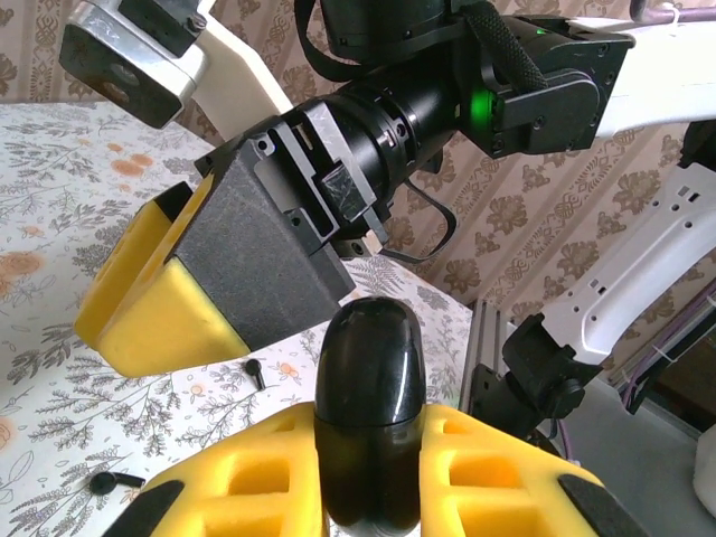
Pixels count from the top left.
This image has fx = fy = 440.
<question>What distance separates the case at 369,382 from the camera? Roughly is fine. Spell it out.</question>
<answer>seven centimetres</answer>
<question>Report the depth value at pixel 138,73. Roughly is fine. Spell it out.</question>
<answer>fifteen centimetres</answer>
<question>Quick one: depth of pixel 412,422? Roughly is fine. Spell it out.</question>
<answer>eight centimetres</answer>
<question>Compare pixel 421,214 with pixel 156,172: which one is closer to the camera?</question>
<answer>pixel 156,172</answer>
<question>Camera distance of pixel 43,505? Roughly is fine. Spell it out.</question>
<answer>twenty-six centimetres</answer>
